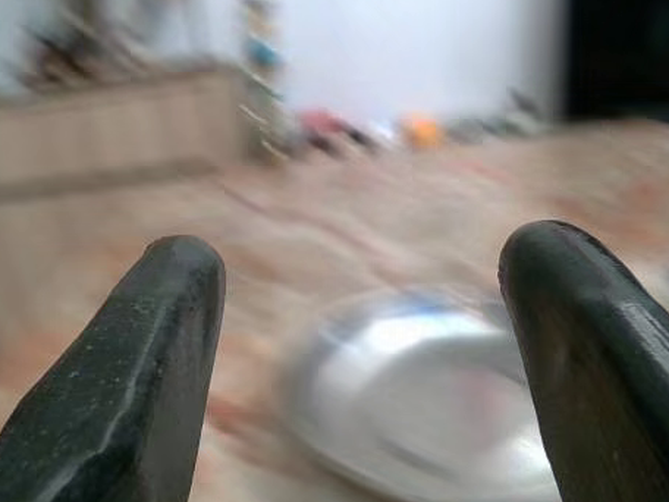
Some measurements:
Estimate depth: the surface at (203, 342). Roughly 8.6 centimeters from the viewpoint.
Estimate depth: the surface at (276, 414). Roughly 33.4 centimeters from the viewpoint.
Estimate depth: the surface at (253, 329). Roughly 43.4 centimeters from the viewpoint.
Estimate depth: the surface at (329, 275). Roughly 51.9 centimeters from the viewpoint.
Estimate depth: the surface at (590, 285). Roughly 8.0 centimeters from the viewpoint.
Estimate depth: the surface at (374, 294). Roughly 47.3 centimeters from the viewpoint.
